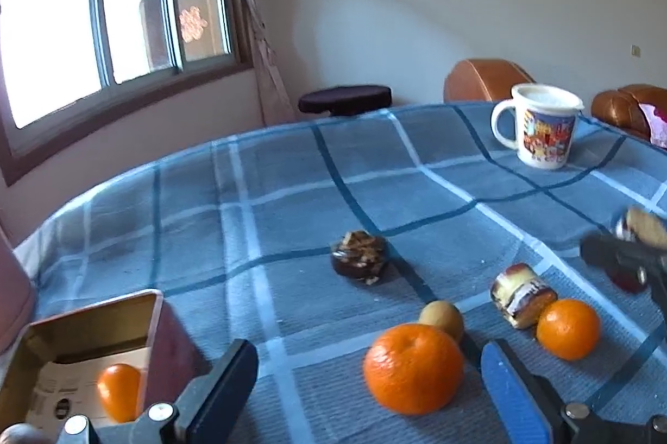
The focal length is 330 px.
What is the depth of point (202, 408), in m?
0.07
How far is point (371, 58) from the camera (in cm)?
213.3
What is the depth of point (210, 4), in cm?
152.1
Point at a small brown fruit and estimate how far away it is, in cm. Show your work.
Position in the image: (439, 315)
Endpoints: (424, 307), (464, 328)
Apparent span = √((464 − 424)² + (328 − 307)²) = 45 px
Physical span ≈ 2.6 cm
Distance from the camera = focal length × physical span ÷ apparent span = 330 × 2.6 ÷ 45 = 19.1 cm
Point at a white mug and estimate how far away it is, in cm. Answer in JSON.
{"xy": [548, 112], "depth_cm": 33.2}
